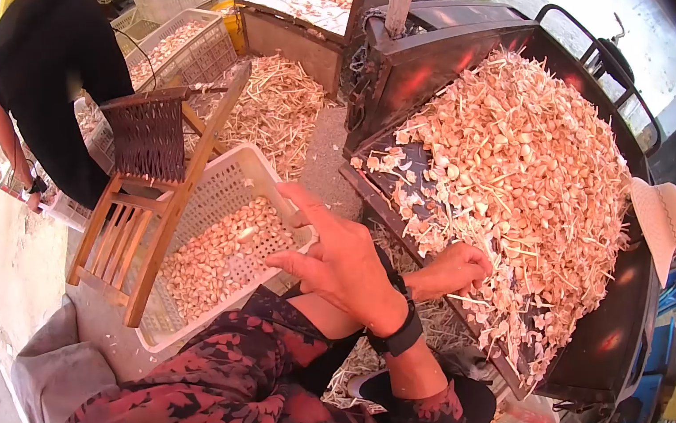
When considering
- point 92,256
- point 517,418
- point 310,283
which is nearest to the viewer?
point 310,283

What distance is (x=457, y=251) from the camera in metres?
0.352

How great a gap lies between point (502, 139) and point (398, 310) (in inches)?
16.43

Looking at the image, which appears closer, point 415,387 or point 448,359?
point 415,387

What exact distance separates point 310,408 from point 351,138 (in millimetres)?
402

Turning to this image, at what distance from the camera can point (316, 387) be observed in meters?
0.364

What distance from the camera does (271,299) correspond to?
1.019 ft

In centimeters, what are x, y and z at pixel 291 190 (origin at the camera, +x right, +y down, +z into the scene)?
(-4.2, -1.9, 24.3)

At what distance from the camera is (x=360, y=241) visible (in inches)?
9.00

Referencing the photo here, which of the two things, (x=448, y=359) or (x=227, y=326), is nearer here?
(x=227, y=326)

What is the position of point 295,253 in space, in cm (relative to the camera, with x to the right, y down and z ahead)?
(-3.9, 3.8, 24.6)

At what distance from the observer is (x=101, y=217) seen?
506mm

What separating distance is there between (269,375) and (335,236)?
0.490ft

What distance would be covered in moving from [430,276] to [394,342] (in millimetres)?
133

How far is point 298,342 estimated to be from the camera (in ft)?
0.951

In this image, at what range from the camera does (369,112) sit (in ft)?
1.308

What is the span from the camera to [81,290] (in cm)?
55.9

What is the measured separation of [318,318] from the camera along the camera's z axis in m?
0.317

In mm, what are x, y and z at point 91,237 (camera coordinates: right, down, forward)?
(-618, 49, 479)

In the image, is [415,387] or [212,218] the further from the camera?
[212,218]

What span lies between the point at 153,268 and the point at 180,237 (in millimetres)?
274

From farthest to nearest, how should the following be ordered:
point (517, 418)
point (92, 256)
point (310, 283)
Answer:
point (517, 418)
point (92, 256)
point (310, 283)

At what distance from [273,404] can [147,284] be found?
45.2cm
